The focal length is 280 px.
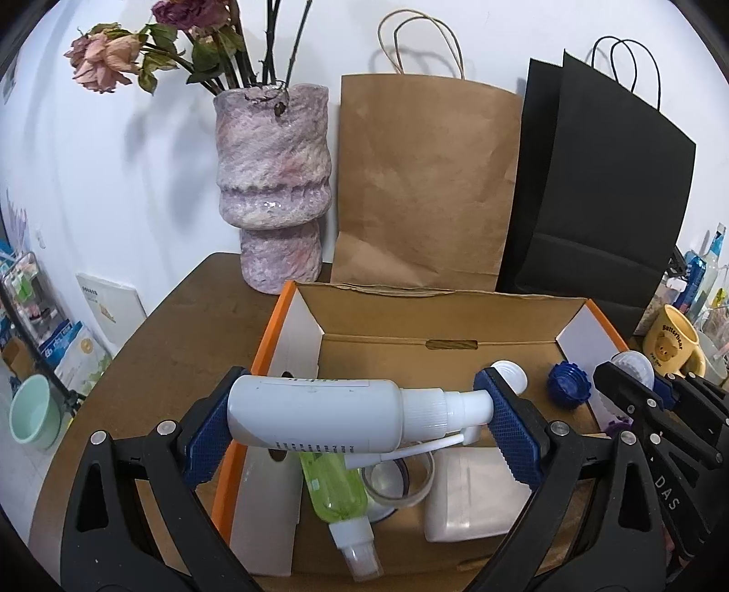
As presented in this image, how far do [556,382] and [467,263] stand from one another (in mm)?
162

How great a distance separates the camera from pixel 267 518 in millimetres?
107

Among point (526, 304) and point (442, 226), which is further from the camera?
point (442, 226)

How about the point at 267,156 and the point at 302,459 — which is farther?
the point at 267,156

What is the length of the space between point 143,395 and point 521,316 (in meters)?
0.382

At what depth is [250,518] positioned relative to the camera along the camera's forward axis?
97mm

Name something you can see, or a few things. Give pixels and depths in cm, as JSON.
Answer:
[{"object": "box", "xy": [438, 319], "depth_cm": 25.9}, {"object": "spray bottle", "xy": [337, 417], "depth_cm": 8.0}]

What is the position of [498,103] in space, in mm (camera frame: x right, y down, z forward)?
(139, -191, 216)

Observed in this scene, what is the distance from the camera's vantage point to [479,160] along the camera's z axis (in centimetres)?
24.8

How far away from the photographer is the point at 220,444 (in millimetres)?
73

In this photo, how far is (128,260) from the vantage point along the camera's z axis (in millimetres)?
495

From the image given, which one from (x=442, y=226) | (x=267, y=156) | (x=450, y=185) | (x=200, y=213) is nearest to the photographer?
(x=267, y=156)

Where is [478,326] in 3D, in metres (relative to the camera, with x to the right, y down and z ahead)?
(0.116, 0.037, 0.264)

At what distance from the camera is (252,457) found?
0.120m

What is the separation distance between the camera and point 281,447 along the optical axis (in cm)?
8.1

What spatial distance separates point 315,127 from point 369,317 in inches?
7.45

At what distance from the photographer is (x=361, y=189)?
0.299 meters

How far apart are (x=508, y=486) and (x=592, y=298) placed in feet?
0.847
